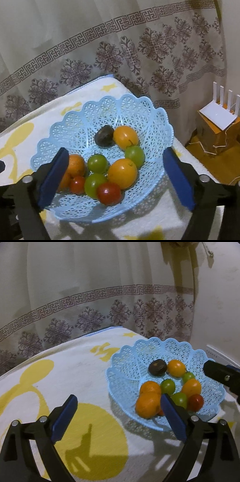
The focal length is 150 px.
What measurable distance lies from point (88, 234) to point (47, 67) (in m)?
0.559

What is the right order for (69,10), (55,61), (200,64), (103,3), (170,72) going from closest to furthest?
1. (103,3)
2. (69,10)
3. (55,61)
4. (170,72)
5. (200,64)

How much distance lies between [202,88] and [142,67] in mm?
508

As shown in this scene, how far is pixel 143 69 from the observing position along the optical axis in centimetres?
53.8

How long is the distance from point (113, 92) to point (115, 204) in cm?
29.1

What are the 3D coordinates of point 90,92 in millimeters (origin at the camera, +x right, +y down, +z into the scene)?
(-88, -81, 426)

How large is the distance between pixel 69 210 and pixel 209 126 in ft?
2.780

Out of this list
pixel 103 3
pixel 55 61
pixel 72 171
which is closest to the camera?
pixel 72 171

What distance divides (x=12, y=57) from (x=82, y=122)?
0.442m

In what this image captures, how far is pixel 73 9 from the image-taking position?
0.404 m

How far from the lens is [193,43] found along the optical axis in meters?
0.635

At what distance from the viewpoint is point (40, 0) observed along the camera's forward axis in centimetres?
33.8

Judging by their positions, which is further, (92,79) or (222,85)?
(222,85)

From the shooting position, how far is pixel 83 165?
0.665 ft

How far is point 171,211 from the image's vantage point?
0.444ft

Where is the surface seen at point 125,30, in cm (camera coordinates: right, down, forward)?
(2.2, -30.0, 42.1)

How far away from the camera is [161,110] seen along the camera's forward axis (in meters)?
0.190

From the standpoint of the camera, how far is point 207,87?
798 mm

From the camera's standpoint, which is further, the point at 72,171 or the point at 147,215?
the point at 72,171

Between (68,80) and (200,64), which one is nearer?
(68,80)

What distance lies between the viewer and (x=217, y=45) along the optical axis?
1.909 ft

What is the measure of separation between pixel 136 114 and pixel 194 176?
0.176m

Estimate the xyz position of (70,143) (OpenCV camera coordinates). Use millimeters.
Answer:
(-93, 46, 261)
